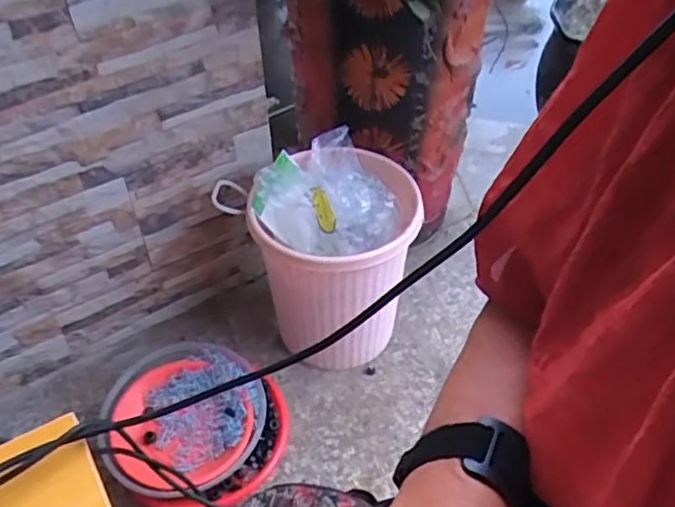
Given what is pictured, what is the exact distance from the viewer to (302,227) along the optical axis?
94.4 centimetres

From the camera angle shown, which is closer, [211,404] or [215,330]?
[211,404]

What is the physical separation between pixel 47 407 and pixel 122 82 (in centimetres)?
52.2

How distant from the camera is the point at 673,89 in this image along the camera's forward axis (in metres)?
0.240

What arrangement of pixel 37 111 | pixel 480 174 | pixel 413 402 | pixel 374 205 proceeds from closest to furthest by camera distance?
pixel 37 111
pixel 374 205
pixel 413 402
pixel 480 174

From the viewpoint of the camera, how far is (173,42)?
869mm

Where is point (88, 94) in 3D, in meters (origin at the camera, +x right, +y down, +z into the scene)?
(-0.318, -0.202, 0.827)

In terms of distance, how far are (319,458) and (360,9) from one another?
2.183 ft

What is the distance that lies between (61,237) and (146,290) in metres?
0.200

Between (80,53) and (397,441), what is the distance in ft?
2.321

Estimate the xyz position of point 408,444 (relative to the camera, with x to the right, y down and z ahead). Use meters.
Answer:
(0.111, 0.298, 1.006)

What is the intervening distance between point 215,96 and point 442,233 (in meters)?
0.569

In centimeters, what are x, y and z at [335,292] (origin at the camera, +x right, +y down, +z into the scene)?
(-0.3, 5.7, 95.4)

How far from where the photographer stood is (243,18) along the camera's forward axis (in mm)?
922

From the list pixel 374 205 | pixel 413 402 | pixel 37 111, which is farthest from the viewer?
pixel 413 402

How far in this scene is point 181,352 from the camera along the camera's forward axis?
1.009m

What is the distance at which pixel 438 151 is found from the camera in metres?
1.118

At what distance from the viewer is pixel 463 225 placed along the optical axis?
1377 mm

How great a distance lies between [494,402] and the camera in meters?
0.330

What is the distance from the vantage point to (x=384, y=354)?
1.100 metres

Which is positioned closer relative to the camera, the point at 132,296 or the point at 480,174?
the point at 132,296

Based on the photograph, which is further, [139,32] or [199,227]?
[199,227]

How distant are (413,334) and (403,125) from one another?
0.359m
